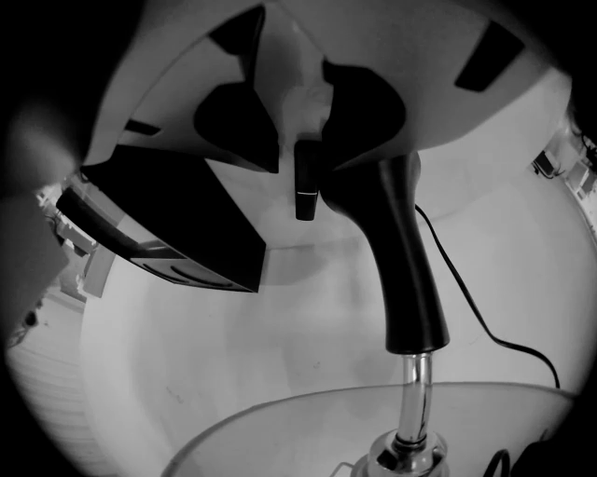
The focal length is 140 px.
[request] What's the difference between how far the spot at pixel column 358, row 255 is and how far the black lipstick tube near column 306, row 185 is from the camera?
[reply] About 9.2cm further away.
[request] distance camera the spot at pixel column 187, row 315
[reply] Estimated at 21.1cm.
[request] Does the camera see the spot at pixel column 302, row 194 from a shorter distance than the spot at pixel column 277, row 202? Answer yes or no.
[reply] Yes
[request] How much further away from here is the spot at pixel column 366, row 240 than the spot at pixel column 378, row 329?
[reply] My estimate is 6.6cm.
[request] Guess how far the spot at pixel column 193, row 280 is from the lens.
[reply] The camera is 16.2cm from the spot at pixel column 193, row 280.
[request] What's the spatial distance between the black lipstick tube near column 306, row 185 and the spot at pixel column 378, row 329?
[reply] Best guess: 18.9cm.
